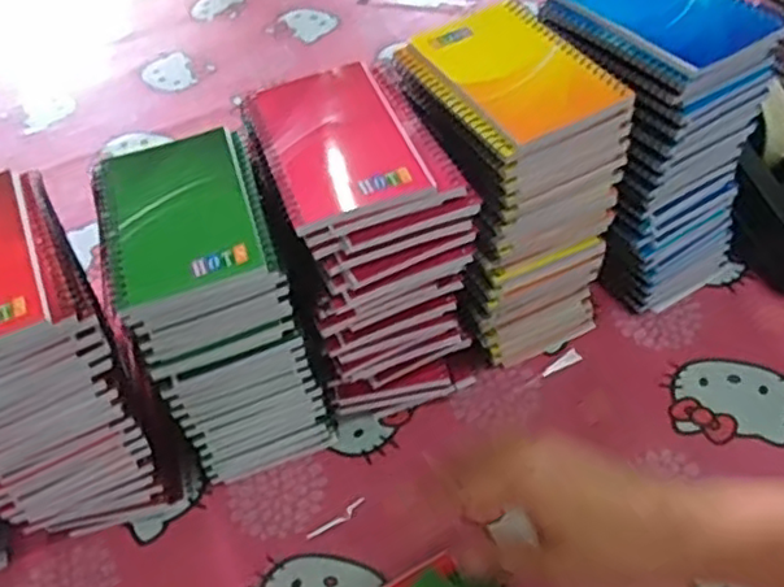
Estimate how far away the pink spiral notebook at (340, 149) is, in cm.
46.5
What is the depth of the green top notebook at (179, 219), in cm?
45.0
